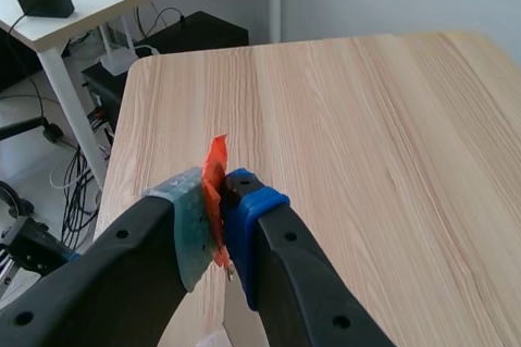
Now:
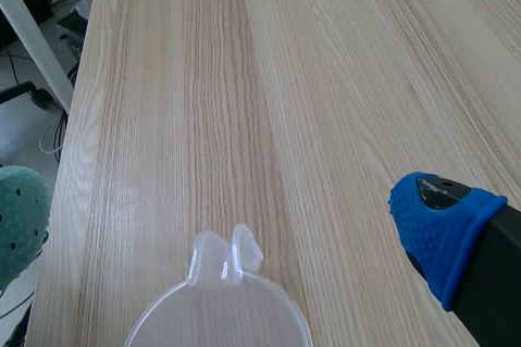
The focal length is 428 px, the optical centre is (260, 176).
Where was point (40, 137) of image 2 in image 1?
[51, 172]
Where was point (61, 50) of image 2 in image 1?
[83, 96]
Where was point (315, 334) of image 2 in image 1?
out of view
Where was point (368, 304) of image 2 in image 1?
out of view
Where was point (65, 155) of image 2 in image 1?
[103, 206]
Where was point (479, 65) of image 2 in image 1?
[445, 161]
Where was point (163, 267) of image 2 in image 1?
[182, 310]
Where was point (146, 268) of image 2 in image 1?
hidden
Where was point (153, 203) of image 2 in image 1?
hidden
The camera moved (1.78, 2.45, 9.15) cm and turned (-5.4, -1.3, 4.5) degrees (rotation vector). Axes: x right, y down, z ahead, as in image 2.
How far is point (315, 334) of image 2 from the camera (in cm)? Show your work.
Same point in image 1: out of view, so can't triangulate
Depth by eye ≈ 28.3 cm
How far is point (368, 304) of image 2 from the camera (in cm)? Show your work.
Same point in image 1: out of view, so can't triangulate
Depth by eye ≈ 29.1 cm
